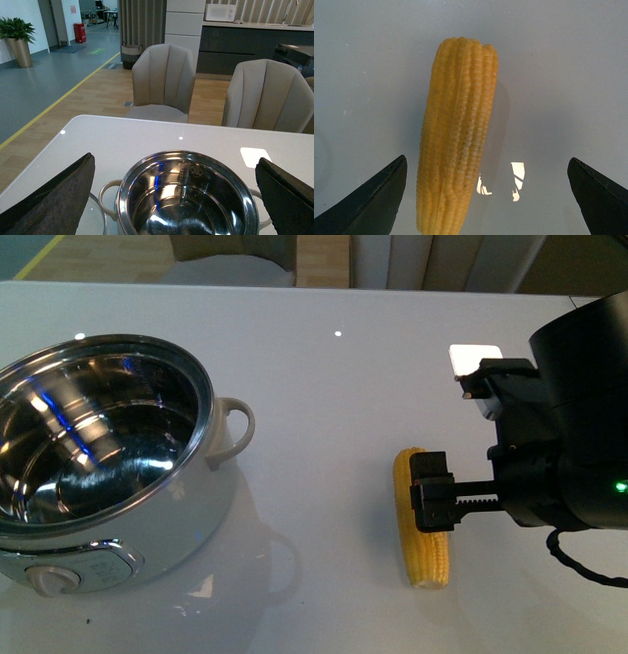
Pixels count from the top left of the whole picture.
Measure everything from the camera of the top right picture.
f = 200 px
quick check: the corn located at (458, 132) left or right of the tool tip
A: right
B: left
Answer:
B
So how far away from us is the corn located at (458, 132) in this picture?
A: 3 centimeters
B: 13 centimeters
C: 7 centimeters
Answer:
B
